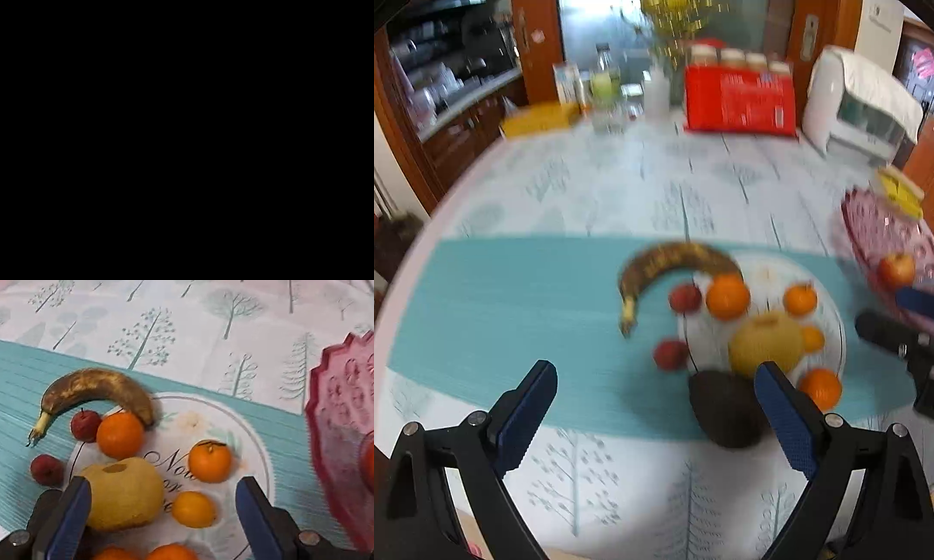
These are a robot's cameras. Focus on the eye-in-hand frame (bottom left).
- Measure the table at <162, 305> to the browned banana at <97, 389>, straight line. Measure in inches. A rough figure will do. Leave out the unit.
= 7
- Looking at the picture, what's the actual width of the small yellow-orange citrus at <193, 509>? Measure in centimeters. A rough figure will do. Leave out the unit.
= 4
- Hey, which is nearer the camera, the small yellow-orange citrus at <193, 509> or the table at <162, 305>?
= small yellow-orange citrus
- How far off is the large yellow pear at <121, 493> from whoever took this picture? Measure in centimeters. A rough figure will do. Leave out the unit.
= 20
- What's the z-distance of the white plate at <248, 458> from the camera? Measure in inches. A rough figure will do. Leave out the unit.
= 10
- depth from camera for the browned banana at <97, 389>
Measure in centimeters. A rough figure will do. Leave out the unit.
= 30
